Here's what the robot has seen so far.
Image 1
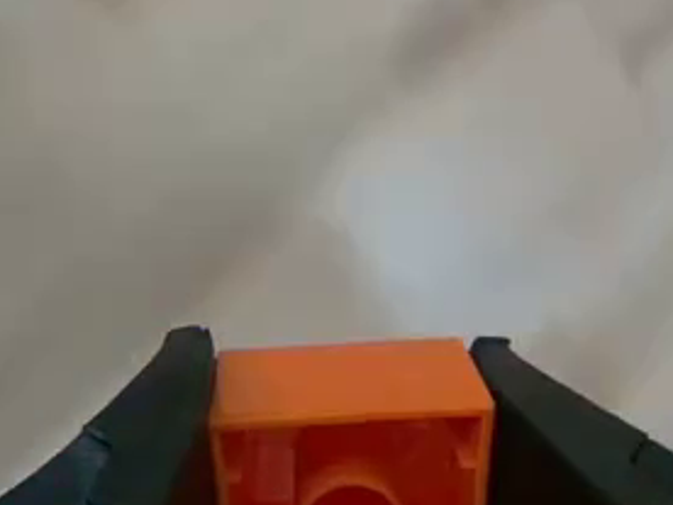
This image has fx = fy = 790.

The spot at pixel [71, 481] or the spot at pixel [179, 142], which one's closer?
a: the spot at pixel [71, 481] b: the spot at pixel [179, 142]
a: the spot at pixel [71, 481]
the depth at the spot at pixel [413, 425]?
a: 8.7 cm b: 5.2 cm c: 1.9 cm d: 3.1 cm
a: 8.7 cm
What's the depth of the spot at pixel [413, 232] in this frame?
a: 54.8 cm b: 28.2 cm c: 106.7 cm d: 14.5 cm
b: 28.2 cm
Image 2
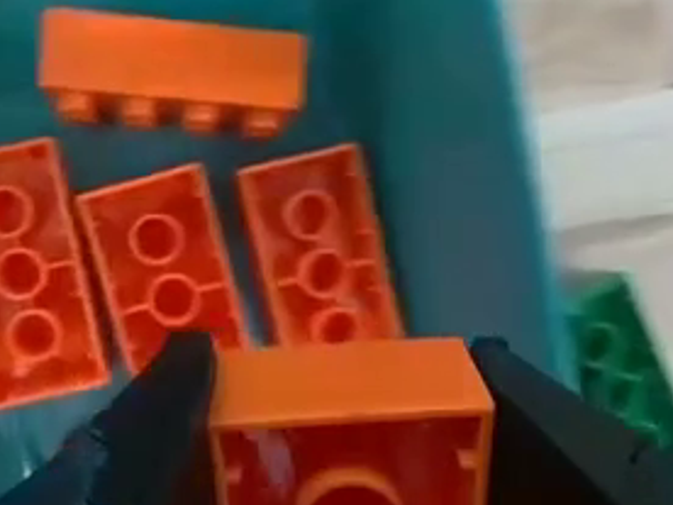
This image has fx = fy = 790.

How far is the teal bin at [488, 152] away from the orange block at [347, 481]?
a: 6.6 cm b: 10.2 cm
b: 10.2 cm
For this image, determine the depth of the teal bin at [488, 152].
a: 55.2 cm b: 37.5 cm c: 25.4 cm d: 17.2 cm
d: 17.2 cm
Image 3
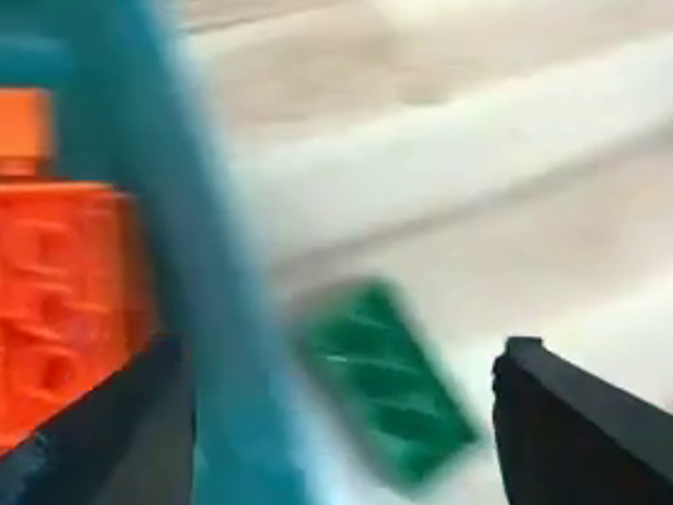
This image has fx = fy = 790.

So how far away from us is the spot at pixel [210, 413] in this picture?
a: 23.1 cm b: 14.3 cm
a: 23.1 cm
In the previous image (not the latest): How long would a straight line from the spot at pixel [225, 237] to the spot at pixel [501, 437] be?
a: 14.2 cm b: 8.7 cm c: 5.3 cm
a: 14.2 cm
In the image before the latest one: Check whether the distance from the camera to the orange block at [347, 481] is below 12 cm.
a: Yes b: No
a: Yes
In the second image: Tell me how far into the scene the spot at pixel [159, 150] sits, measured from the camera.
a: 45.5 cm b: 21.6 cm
b: 21.6 cm
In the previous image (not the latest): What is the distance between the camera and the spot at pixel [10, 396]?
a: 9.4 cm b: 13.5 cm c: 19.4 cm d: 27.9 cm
c: 19.4 cm
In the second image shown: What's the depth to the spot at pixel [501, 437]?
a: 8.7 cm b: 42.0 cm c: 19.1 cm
a: 8.7 cm
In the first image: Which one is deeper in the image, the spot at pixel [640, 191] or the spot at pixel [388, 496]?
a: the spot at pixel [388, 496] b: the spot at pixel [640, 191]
b: the spot at pixel [640, 191]
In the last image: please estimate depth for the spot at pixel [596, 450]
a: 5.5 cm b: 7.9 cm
b: 7.9 cm
